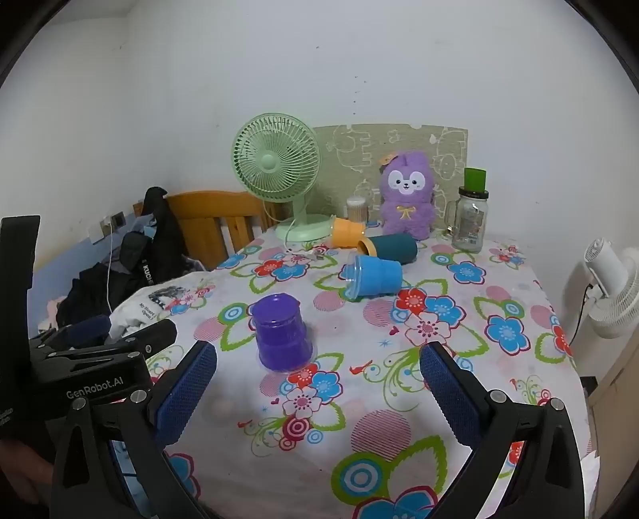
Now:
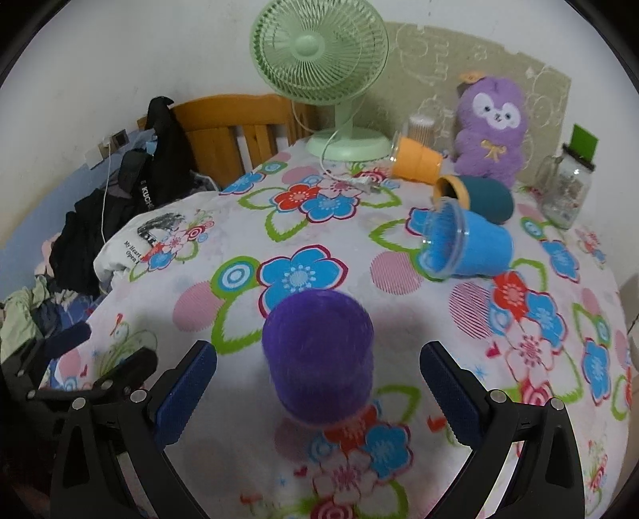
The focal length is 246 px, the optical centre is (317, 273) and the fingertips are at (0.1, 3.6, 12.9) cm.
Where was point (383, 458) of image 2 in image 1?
[324, 390]
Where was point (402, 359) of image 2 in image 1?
[332, 340]
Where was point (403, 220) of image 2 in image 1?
[336, 273]
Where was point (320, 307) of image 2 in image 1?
[276, 300]
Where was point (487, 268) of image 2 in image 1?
[385, 287]
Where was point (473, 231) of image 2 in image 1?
[367, 266]
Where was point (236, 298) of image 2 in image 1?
[234, 323]
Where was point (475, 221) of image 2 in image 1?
[370, 260]
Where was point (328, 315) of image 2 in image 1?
[279, 302]
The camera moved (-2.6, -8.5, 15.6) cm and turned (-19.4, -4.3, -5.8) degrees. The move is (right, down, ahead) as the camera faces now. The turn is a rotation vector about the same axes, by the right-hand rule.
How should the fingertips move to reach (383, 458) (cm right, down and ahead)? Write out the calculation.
In image 1: (324, 390)
Lens distortion: too large to triangulate
Depth by eye: about 12.8 cm
Right of the camera: about 4.5 cm
Down from the camera: about 12.6 cm
From the fingertips = (right, down, depth) - fingertips = (4.5, 12.6, 12.8) - (0.1, 3.6, 12.9) = (4.4, 9.0, -0.1) cm
Between the fingers? no
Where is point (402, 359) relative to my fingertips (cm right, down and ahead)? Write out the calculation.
In image 1: (332, 340)
Lens distortion: small
Corrected for the turn = (332, 340) rotated by (19.4, 4.3, 5.8) degrees = (347, 257)
Shift in y = 257 - 359 = -102 px
Pixels from centre = 257 - 273 = -16 px
Depth = (focal length * move down - pixels from centre * move ahead) / shift = (246 * (-8.5) - (-16) * 15.6) / (-102) = (-2091 - (-249.6)) / (-102) = -1841.4 / (-102) = 18.1 cm
Right of the camera: about 6.8 cm
Down from the camera: about 6.9 cm
From the fingertips = (right, down, depth) - fingertips = (6.8, 6.9, 18.1) - (0.1, 3.6, 12.9) = (6.7, 3.3, 5.2) cm
Between the fingers? no
